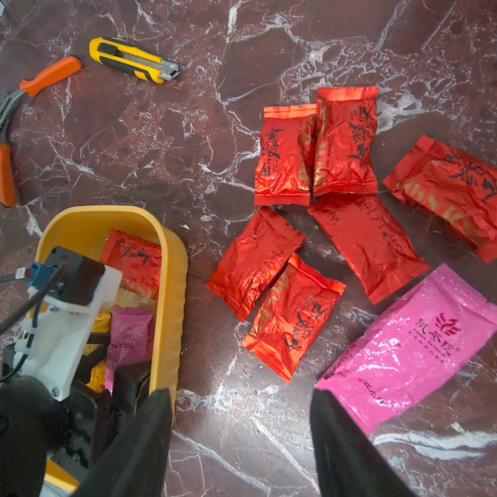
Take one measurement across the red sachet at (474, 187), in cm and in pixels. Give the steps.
Real span ≈ 5.1 cm
Edges: (449, 222), (490, 166)
Apparent span = √((490 - 449)² + (222 - 166)²) = 69 px
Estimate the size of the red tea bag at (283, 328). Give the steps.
Real span ≈ 9.3 cm
Edges: (263, 362), (318, 272)
Apparent span = √((318 - 263)² + (362 - 272)²) = 105 px
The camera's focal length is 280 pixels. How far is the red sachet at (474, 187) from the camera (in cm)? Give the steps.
Distance = focal length · real span / apparent span = 280 · 5.1 / 69 = 20.7 cm
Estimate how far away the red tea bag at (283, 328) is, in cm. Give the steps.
Distance = focal length · real span / apparent span = 280 · 9.3 / 105 = 24.8 cm
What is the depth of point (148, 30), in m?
0.384
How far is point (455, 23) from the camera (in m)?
0.262
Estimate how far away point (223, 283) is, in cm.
28.5
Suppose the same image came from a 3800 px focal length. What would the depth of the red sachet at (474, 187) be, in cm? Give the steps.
Distance = focal length · real span / apparent span = 3800 · 5.1 / 69 = 280.9 cm
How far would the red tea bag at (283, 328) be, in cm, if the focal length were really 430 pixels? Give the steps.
Distance = focal length · real span / apparent span = 430 · 9.3 / 105 = 38.1 cm
